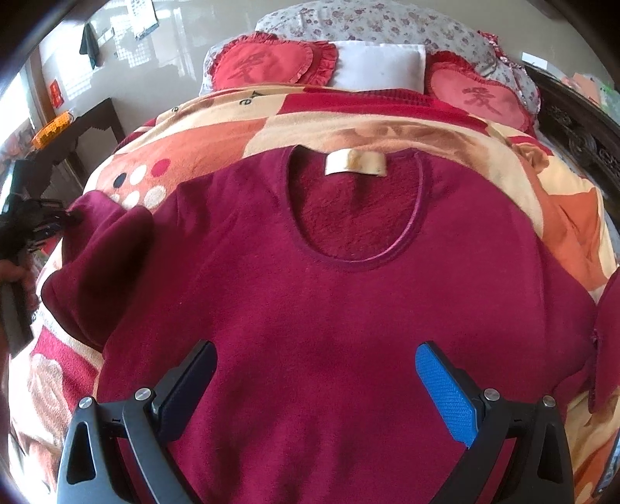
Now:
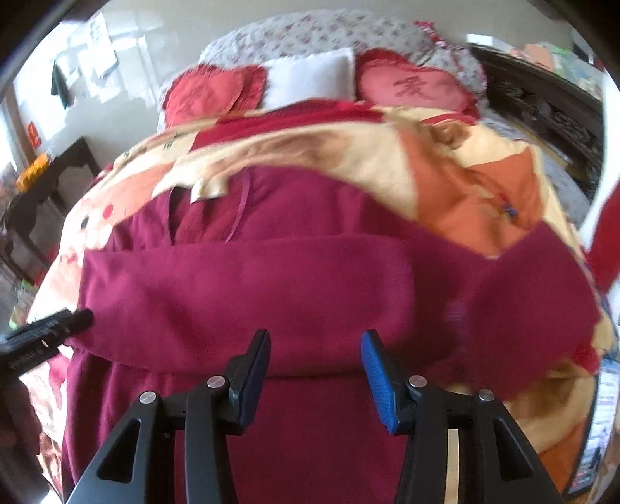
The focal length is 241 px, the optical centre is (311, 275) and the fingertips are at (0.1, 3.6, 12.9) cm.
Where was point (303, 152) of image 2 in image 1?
[455, 152]
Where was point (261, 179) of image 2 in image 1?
[439, 171]
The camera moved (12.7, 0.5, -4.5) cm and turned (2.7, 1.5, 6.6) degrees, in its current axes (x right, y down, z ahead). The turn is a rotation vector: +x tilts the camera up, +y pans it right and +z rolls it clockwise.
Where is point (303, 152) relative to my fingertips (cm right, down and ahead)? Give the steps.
Same point in image 1: (455, 152)
Lens distortion: too large to triangulate
Depth ~ 23.0 cm
Right of the camera ~ -0.8 cm
Down from the camera ~ -13.0 cm
From the fingertips = (right, down, depth) - fingertips = (-0.8, -13.0, 23.0) - (0.1, 3.6, 12.9) = (-0.9, -16.6, 10.1) cm
Would closing now pinch that exact spot? no
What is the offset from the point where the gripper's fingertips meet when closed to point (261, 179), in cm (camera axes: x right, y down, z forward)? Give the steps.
Same point in image 1: (439, 171)
Lens distortion: too large to triangulate
Depth ~ 20.2 cm
Right of the camera ~ -4.5 cm
Down from the camera ~ -8.7 cm
From the fingertips = (right, down, depth) - fingertips = (-4.5, -8.7, 20.2) - (0.1, 3.6, 12.9) = (-4.6, -12.3, 7.3) cm
Would closing now pinch that exact spot? no
